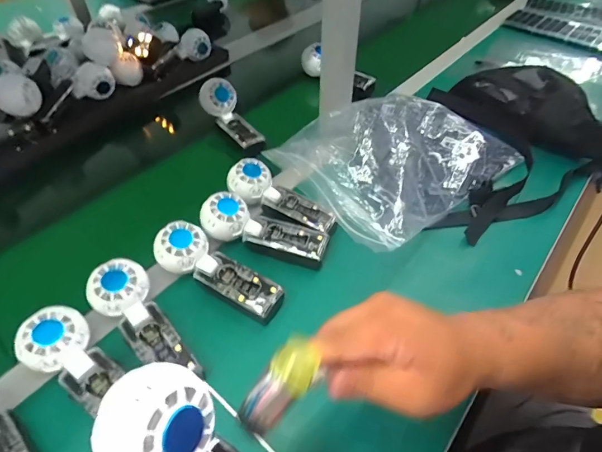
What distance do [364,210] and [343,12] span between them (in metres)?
0.24

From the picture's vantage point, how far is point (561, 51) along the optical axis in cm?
90.5

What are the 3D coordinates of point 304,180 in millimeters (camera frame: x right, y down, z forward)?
(6, -62, 529)

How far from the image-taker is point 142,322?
0.41 m

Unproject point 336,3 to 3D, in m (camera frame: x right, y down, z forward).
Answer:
(0.043, -0.270, 0.464)

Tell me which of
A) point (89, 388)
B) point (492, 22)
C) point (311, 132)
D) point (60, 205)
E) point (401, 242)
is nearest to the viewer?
point (89, 388)

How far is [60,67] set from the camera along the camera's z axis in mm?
737

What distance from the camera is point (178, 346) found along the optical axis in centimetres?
40.1

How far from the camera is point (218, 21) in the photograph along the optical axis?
43.83 inches

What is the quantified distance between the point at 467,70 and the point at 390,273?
58.9 cm

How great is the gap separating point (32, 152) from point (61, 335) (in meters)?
0.42

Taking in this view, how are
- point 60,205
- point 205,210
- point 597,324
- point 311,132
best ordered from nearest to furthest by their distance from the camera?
point 597,324 < point 205,210 < point 311,132 < point 60,205

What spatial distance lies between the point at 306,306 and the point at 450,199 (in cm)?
26.0

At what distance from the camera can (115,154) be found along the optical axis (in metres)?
0.82

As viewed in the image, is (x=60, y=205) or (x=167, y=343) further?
(x=60, y=205)

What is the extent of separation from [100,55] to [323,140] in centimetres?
47.0

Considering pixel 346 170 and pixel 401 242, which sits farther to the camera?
pixel 346 170

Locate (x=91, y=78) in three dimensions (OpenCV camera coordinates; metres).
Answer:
(-0.389, -0.274, 0.710)

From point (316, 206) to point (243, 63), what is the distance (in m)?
0.55

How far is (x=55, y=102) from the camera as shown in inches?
26.19

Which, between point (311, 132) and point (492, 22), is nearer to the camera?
point (311, 132)

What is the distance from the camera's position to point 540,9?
1.08 meters

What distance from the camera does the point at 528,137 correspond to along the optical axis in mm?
646
